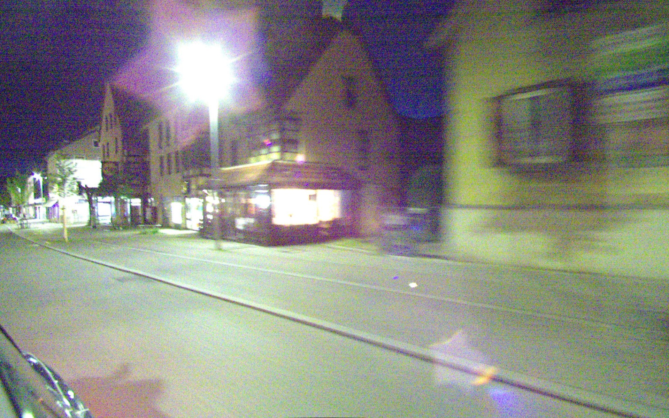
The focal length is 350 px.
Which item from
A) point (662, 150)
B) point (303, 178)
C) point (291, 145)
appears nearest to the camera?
point (662, 150)

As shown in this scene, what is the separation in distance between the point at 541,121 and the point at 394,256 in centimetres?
480

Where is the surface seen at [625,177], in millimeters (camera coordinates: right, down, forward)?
(5249, -520, 6166)

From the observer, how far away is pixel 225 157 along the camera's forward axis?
23.3 metres

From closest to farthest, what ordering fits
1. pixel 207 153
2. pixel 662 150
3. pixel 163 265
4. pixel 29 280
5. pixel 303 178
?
pixel 662 150 → pixel 29 280 → pixel 163 265 → pixel 303 178 → pixel 207 153

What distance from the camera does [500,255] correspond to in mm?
7410

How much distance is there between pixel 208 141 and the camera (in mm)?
23224

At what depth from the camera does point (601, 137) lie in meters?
6.35

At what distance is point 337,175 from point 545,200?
34.4 ft

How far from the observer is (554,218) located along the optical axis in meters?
6.80

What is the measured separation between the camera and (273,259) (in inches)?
420

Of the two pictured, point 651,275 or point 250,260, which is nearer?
point 651,275

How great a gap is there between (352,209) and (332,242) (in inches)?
80.2

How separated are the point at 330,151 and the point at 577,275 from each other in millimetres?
13209

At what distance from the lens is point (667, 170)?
5.81m

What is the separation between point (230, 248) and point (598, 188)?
12755mm

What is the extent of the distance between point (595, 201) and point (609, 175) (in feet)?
1.65

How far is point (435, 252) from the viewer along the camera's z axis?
10243 millimetres

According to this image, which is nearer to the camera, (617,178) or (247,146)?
(617,178)

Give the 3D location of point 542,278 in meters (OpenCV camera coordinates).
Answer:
(4.11, 1.32, 6.69)

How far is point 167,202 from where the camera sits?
28814mm

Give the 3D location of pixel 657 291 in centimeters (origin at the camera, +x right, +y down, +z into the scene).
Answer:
(528, 130, 559)
